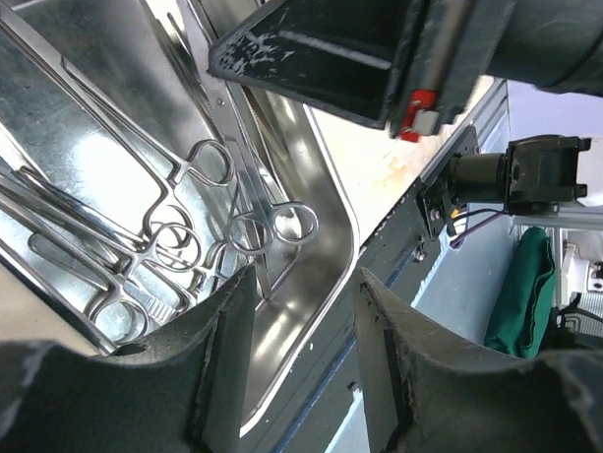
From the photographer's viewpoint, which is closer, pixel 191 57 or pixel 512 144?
pixel 191 57

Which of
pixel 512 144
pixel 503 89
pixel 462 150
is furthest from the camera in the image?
pixel 503 89

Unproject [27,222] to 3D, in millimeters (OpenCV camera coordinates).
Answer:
(-112, -2, 155)

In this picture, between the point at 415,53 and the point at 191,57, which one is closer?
the point at 415,53

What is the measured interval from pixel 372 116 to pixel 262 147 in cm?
11.1

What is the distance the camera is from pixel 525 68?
0.136 metres

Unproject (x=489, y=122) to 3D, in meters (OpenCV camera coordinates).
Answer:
(0.310, -0.171, 0.631)

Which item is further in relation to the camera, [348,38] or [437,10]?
[348,38]

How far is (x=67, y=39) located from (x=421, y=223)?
38.0cm

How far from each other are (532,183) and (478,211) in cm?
10.5

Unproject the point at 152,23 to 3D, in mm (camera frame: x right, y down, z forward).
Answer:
(-74, -101, 189)

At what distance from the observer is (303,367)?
0.305 m

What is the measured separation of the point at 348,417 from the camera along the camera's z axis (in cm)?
35.4

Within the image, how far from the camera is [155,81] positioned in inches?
7.57

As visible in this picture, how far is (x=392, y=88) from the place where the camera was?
0.463 feet

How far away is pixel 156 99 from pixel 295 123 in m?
0.076

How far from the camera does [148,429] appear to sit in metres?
0.058

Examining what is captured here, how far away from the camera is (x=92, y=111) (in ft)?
0.562

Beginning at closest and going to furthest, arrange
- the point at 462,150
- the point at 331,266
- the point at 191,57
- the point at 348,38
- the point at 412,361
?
the point at 412,361 → the point at 348,38 → the point at 191,57 → the point at 331,266 → the point at 462,150

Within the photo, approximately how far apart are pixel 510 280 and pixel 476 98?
0.366 metres

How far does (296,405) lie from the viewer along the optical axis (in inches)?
11.79

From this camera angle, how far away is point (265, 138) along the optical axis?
24.6 centimetres

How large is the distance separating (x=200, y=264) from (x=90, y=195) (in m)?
0.070
